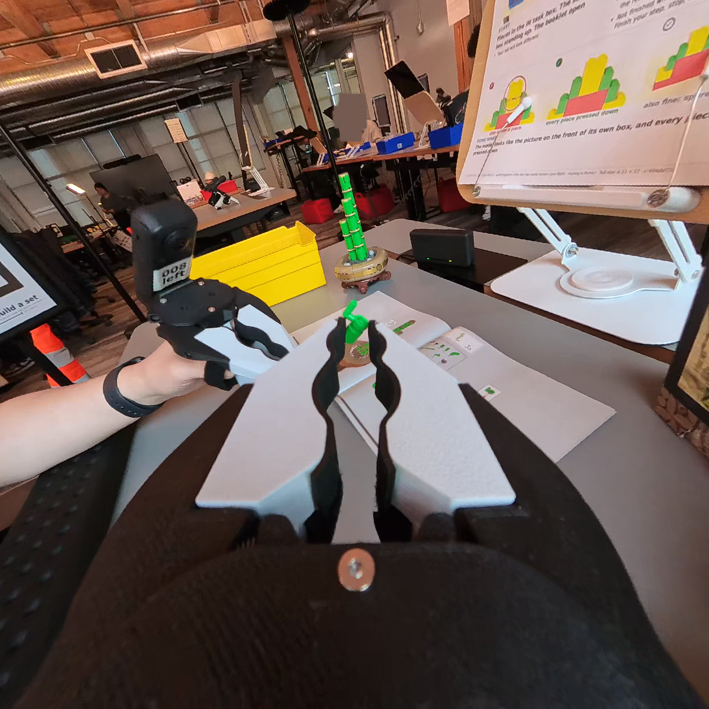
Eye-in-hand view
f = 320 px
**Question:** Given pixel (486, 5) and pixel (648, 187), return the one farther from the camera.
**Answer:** pixel (486, 5)

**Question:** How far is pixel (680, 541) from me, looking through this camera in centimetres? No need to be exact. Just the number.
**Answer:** 18

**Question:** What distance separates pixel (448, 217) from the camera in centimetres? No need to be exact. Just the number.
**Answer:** 315

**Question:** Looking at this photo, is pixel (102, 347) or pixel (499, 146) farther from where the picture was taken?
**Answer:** pixel (102, 347)

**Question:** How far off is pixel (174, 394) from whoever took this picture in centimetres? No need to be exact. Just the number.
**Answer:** 34

